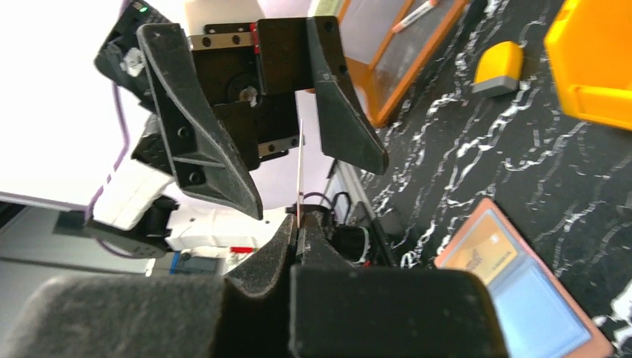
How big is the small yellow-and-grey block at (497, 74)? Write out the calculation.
Real size ≈ 5.6 cm
Endpoints: (493, 96), (504, 42)
Size in pixels = sqrt((504 - 493)^2 + (96 - 42)^2) = 55 px
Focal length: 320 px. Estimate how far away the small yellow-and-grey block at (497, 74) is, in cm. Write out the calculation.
Distance from the camera = focal length * real size / size in pixels = 320 * 5.6 / 55 = 32.6 cm
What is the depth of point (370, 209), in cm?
59.7
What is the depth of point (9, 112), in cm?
66.8
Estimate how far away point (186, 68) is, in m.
0.18
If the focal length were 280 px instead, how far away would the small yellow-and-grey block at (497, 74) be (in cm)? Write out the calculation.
Distance from the camera = focal length * real size / size in pixels = 280 * 5.6 / 55 = 28.5 cm
